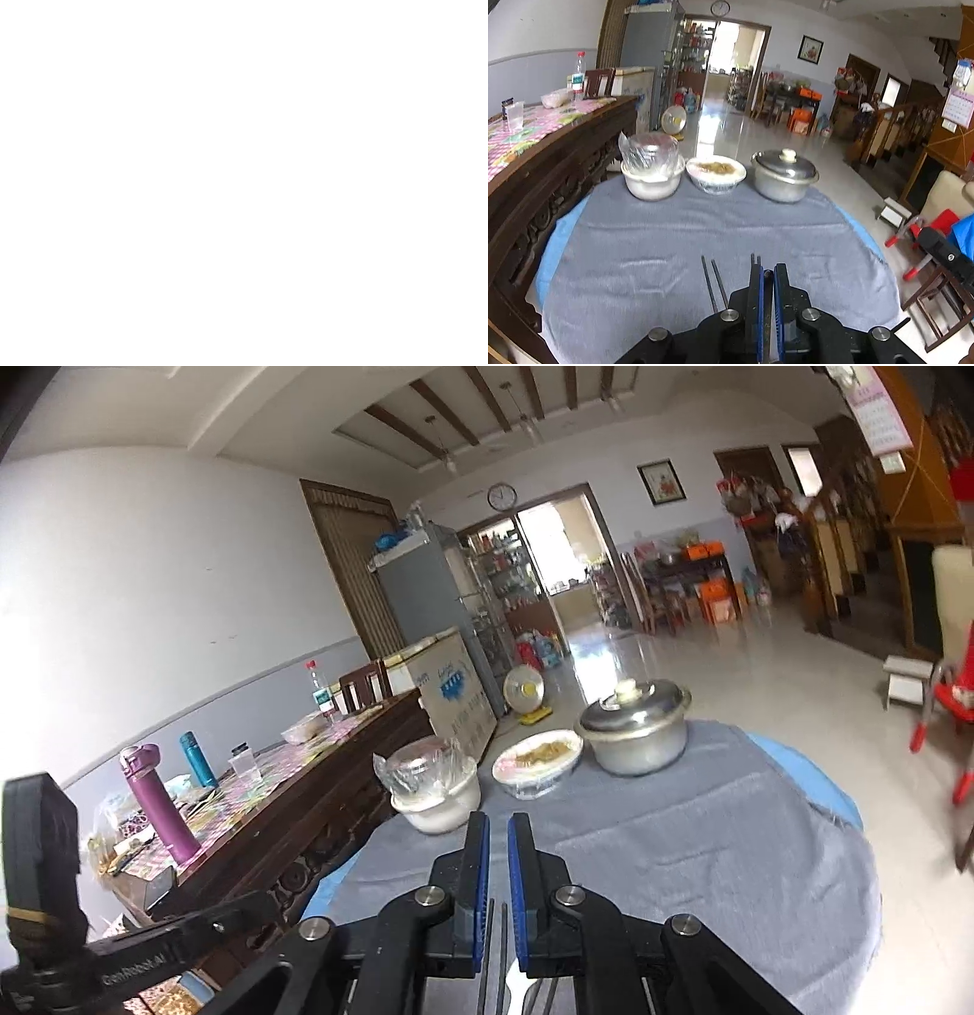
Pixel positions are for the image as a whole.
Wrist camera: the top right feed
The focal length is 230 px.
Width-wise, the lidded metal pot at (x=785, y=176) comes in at 20 centimetres.
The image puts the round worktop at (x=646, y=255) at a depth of 41 centimetres.
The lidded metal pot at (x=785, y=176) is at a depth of 64 centimetres.
